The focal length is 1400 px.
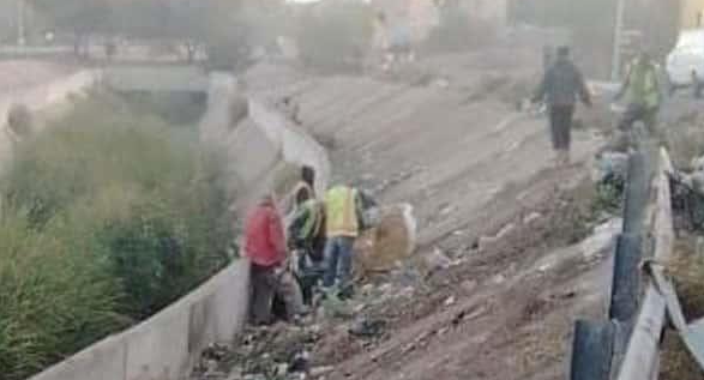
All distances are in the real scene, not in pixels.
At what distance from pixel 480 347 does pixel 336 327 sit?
387cm

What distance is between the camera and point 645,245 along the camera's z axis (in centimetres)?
701

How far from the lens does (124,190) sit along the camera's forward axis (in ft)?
88.5

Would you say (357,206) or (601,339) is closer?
(601,339)

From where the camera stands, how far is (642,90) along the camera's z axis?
19.4m

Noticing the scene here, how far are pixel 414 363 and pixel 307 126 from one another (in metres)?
37.9

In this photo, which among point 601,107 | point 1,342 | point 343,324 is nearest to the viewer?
point 1,342

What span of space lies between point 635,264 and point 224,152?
40500mm

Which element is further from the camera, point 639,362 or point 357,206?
point 357,206

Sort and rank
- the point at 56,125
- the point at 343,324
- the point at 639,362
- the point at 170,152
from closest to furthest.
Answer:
the point at 639,362 < the point at 343,324 < the point at 170,152 < the point at 56,125

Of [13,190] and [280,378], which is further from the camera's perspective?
[13,190]

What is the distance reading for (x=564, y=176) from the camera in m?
17.8

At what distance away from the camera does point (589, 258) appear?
11077mm

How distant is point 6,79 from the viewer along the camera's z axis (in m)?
73.9

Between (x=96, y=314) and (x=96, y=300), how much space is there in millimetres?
413

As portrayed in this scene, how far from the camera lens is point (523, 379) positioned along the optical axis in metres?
8.36

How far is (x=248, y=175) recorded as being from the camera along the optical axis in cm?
4007

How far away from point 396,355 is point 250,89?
66339 mm

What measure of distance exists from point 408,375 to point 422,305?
3165mm

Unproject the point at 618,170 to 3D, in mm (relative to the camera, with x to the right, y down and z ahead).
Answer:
(2547, -182, 13573)

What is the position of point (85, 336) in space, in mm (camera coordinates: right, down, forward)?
(-2601, 1429, 13521)

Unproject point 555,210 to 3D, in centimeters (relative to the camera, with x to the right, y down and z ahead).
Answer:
(209, 21, 1451)

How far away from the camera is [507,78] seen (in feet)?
141
